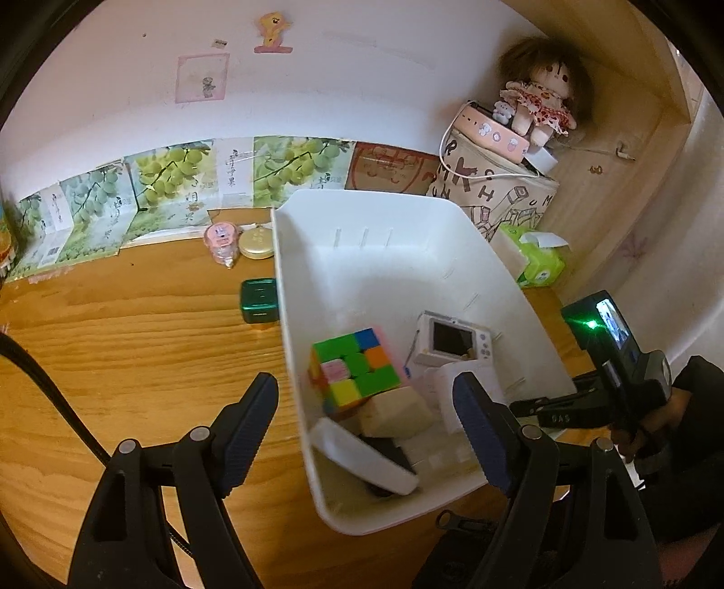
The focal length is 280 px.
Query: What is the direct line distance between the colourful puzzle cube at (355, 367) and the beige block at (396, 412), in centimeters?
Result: 4.6 cm
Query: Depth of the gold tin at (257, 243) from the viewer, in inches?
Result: 12.7 in
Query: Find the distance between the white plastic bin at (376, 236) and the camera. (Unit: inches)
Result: 14.5 in
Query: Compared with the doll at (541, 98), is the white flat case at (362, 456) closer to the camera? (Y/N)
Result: Y
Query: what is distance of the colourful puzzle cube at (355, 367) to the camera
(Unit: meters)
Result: 0.205 m
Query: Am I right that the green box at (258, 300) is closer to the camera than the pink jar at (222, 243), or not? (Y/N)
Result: Y
